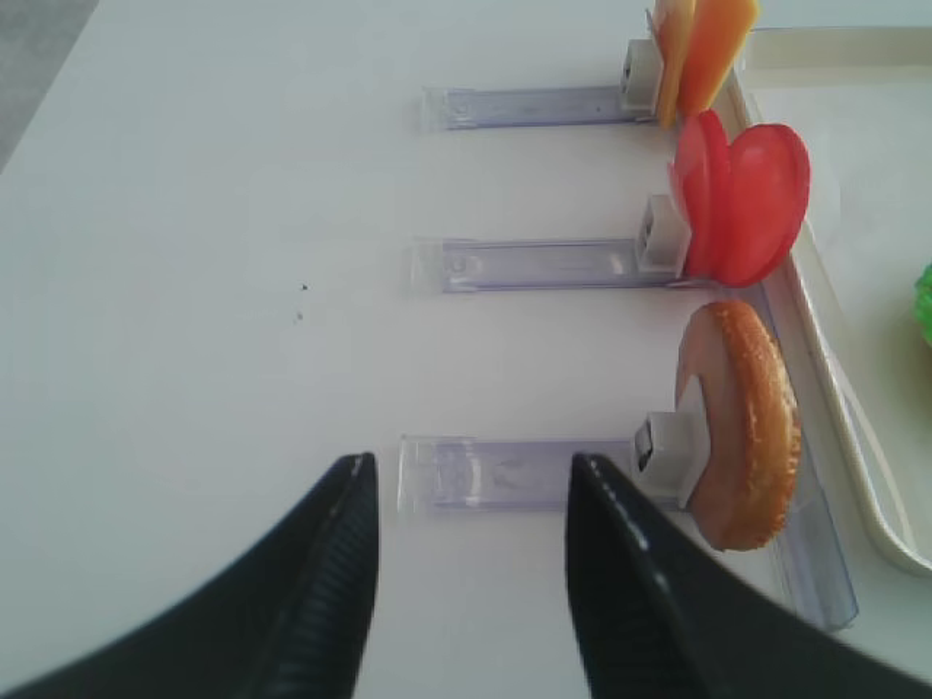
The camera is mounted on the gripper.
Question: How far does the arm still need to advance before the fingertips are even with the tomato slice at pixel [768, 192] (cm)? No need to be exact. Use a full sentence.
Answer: Projected onto the approach axis, the distance from the fingertips to the tomato slice at pixel [768, 192] comes to 23 centimetres.

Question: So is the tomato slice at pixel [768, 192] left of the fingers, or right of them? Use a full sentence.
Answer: To center on the tomato slice at pixel [768, 192], the arm must translate right.

